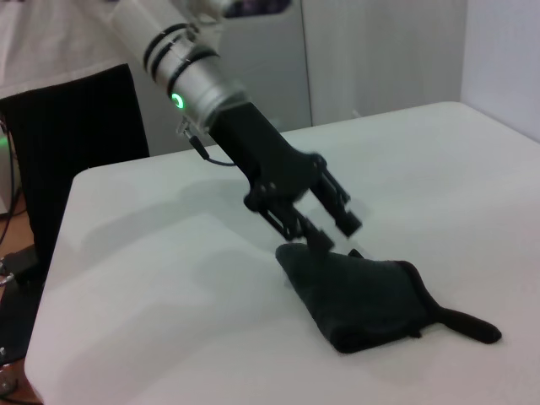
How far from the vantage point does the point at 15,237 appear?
78.20 inches

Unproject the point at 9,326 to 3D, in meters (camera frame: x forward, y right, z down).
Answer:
(1.399, -0.721, 0.331)

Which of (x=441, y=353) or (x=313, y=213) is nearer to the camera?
(x=441, y=353)

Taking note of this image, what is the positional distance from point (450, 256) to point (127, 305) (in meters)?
0.298

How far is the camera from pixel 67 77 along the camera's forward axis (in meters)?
1.221

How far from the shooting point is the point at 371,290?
1.348ft

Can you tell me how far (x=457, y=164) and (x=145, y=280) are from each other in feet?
1.288

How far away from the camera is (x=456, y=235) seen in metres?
0.503

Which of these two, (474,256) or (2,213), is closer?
(474,256)

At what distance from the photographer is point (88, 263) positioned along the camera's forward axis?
1.710ft

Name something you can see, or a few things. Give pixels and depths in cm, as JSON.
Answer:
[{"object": "dark stand", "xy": [77, 153], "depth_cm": 131.9}]

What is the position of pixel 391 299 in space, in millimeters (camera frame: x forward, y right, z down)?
(406, 92, 76)

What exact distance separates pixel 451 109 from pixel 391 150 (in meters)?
0.169

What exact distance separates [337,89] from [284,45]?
298 millimetres

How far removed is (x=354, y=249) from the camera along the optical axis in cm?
48.5

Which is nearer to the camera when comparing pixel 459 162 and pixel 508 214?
pixel 508 214

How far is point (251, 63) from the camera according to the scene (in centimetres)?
180.3

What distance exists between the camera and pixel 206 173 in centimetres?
67.4
